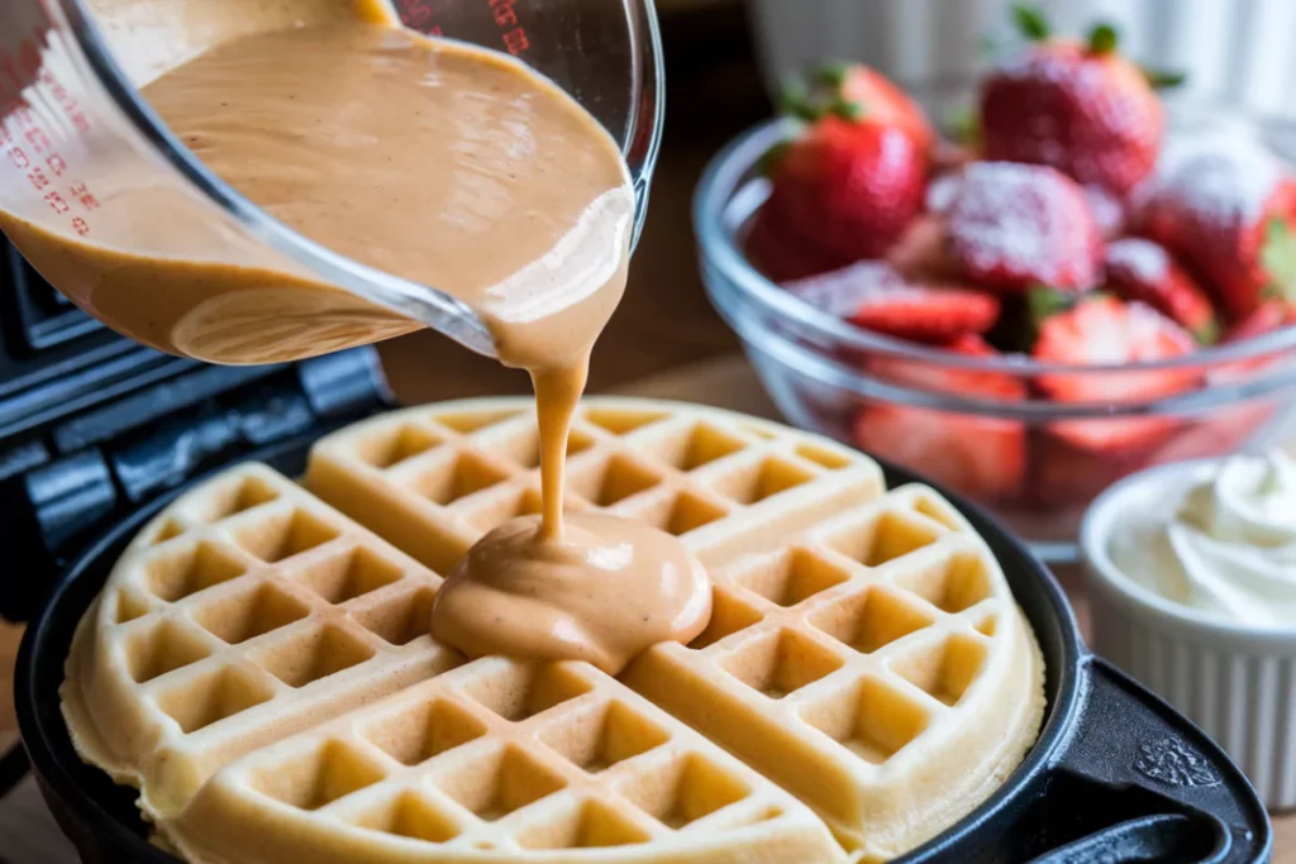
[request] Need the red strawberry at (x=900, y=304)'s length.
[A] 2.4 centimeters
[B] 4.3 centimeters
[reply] B
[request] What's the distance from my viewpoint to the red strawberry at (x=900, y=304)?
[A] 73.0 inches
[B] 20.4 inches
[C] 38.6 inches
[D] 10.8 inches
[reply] B
